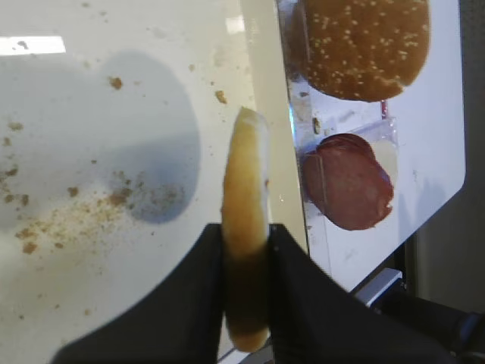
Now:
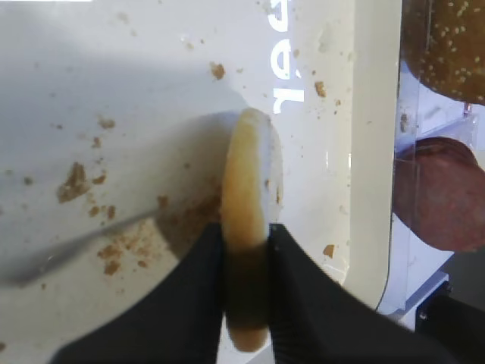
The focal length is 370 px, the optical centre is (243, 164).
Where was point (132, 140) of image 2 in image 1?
[40, 140]
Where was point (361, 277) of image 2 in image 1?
hidden
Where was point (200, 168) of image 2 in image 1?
[108, 164]
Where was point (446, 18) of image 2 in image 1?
[316, 32]
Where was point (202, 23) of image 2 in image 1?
[97, 46]
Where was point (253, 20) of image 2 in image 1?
[146, 43]
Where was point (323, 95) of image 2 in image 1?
[225, 102]
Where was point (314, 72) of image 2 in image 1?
[212, 83]
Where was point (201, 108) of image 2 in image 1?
[103, 113]
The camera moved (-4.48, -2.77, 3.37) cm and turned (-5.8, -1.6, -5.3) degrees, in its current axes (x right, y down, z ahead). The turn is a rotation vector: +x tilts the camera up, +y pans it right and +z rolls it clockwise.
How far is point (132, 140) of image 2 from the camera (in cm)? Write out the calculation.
Match in image 1: (40, 140)
Lens distortion: small
With the camera's turn undone = (40, 140) rotated by (5.8, 1.6, 5.3) degrees = (55, 84)
Disparity in x = 55 - 132 = -77 px
Pixels from centre = 55 - 243 = -188 px
Depth = (focal length * move right - pixels from centre * move ahead) / disparity = (370 * (-4.48) - (-188) * 3.37) / (-77) = (-1657.6 - (-633.56)) / (-77) = -1024.04 / (-77) = 13.3 cm
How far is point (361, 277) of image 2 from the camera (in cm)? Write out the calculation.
Match in image 1: hidden, so can't triangulate
Estimated depth ~ 25.9 cm
